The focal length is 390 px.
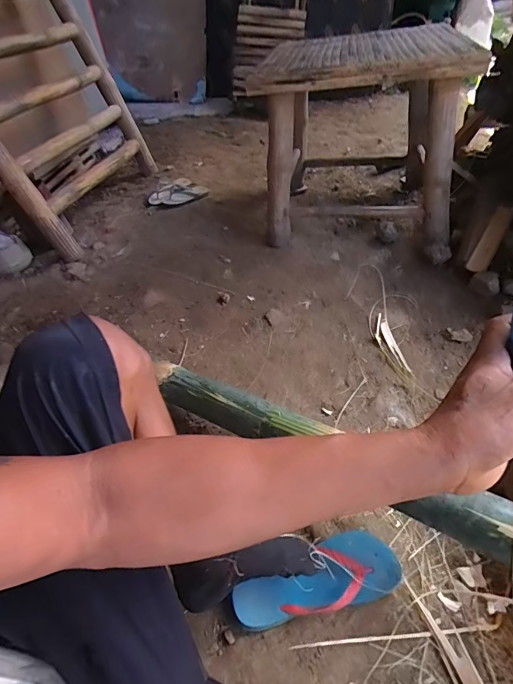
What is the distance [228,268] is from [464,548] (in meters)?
1.010

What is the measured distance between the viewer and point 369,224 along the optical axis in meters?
1.606

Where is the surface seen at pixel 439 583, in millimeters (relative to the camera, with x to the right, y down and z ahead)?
(303, 399, 646)

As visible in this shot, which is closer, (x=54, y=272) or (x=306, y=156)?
(x=54, y=272)

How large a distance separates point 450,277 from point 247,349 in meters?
0.739

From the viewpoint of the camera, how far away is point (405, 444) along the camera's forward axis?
0.837ft

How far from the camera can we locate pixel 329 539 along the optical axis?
69.0cm

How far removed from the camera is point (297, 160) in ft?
5.622

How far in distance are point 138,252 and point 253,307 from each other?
0.571 meters

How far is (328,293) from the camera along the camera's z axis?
121.3cm

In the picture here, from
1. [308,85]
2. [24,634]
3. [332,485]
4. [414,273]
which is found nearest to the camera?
[332,485]

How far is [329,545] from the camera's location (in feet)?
2.229

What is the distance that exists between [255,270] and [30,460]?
112.0cm

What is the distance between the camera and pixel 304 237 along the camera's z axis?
1555 millimetres

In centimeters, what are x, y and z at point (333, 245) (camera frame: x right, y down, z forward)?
(29.0, -36.2, 147.1)

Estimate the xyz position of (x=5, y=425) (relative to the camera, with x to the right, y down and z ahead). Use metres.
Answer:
(-0.227, 0.076, 0.353)

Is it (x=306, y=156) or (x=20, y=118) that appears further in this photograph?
(x=306, y=156)

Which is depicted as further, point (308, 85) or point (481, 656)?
point (308, 85)

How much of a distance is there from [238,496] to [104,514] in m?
0.087

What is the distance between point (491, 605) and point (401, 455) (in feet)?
1.725

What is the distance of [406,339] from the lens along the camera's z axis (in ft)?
3.425

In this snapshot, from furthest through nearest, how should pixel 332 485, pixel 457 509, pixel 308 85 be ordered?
pixel 308 85 > pixel 457 509 > pixel 332 485

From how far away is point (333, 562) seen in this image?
61.6cm
